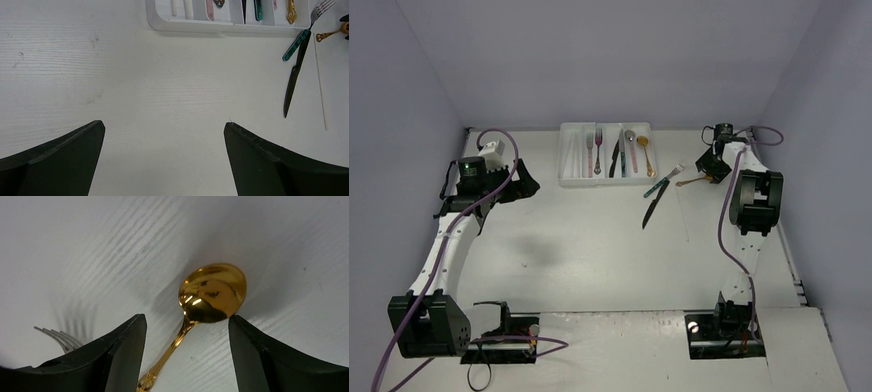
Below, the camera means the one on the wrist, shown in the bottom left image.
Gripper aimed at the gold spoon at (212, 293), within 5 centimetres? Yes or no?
yes
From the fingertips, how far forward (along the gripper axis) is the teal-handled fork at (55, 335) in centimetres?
about 1.0 centimetres
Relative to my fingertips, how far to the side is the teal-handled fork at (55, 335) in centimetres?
left 10.2 centimetres
